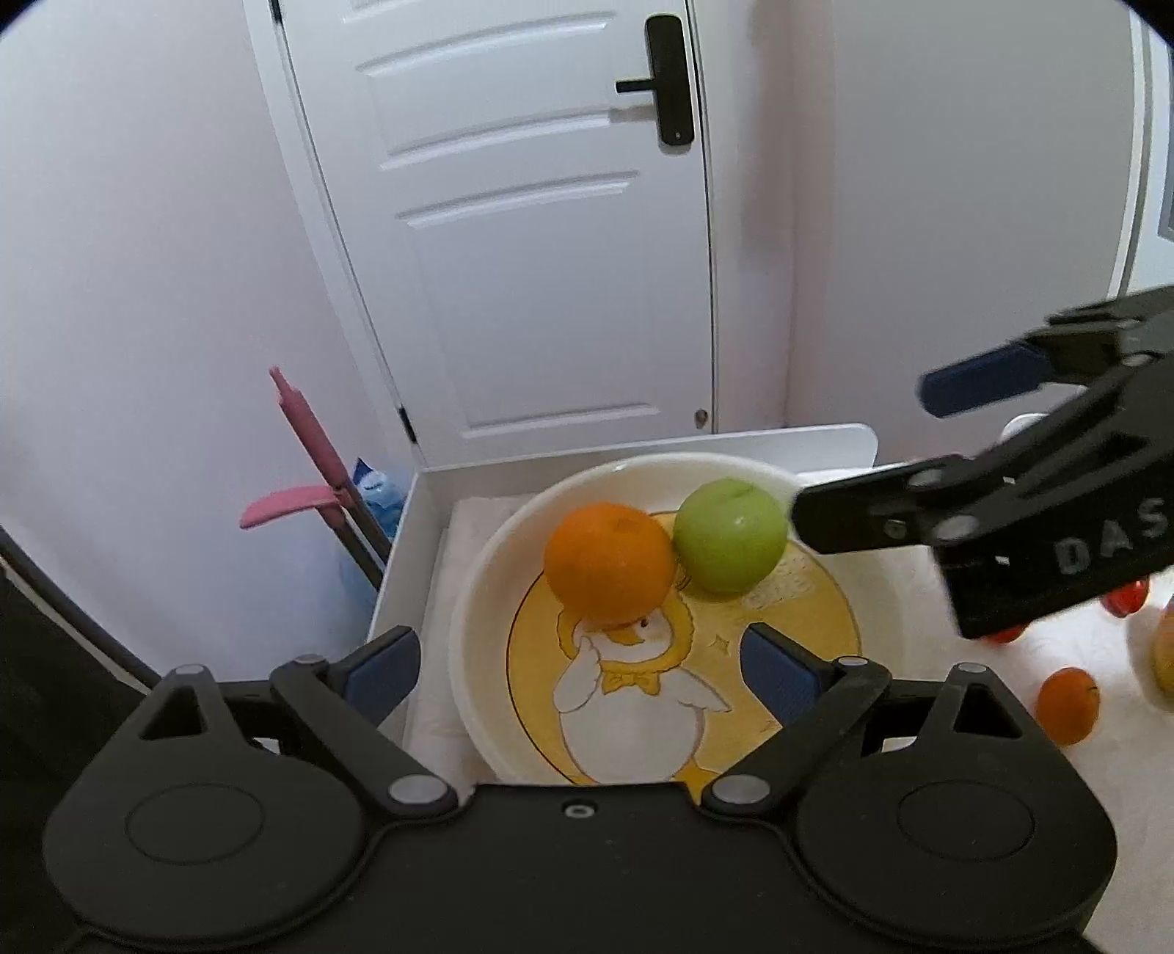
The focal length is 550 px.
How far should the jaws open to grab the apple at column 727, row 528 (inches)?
2 inches
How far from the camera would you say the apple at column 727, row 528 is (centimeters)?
23 centimeters
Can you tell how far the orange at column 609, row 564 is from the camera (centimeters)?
22 centimeters
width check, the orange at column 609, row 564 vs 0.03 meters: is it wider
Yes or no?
yes
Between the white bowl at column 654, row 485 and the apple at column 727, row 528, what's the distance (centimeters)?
7 centimeters
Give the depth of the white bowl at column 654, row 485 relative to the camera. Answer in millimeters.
290 millimeters
